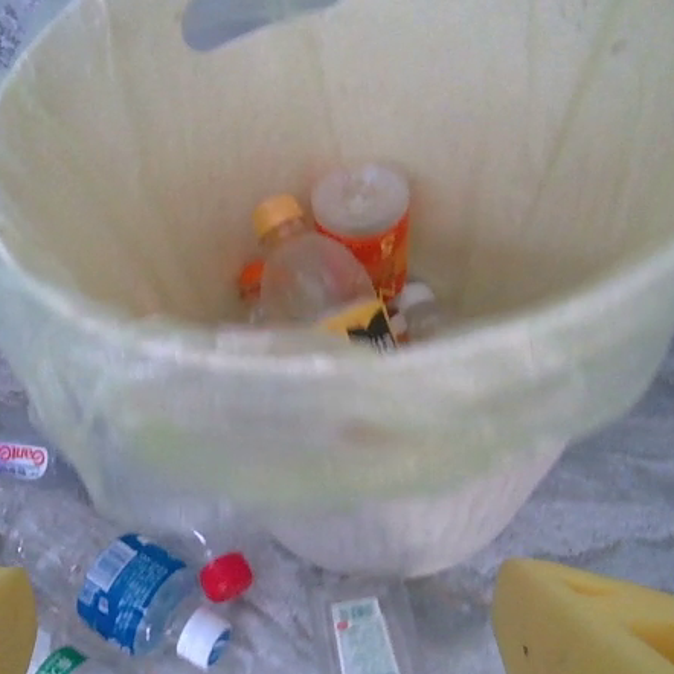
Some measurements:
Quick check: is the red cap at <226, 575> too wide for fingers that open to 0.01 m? yes
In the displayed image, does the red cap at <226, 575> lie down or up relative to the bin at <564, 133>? down
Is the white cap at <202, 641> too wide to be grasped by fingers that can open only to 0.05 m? no
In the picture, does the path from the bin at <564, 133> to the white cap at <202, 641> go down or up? down
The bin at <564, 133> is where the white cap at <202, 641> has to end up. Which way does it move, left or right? right
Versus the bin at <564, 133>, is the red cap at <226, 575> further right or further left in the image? left
